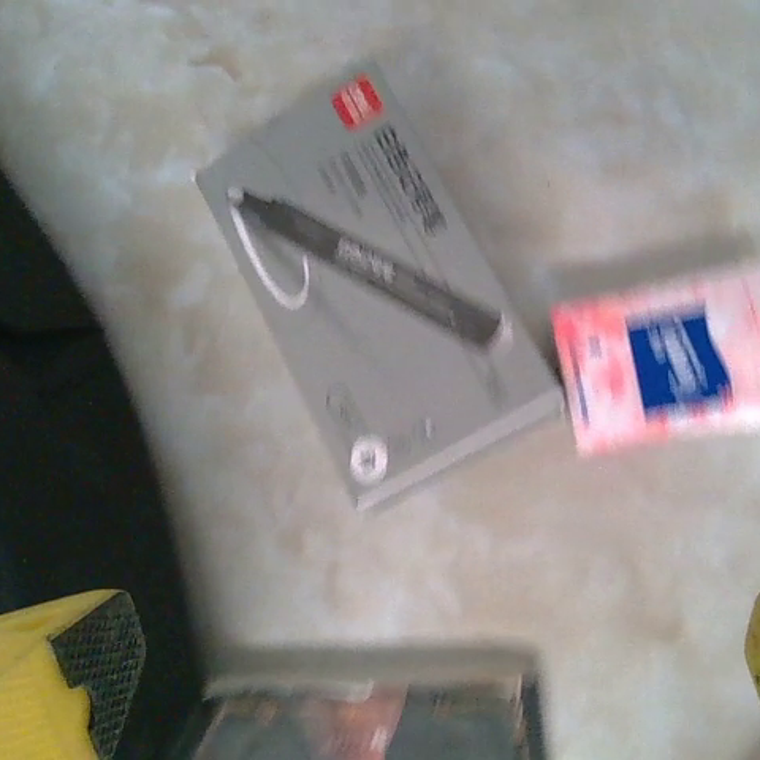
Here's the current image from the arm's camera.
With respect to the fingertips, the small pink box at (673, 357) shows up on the right side of the frame.
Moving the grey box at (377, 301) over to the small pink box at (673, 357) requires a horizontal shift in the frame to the right.
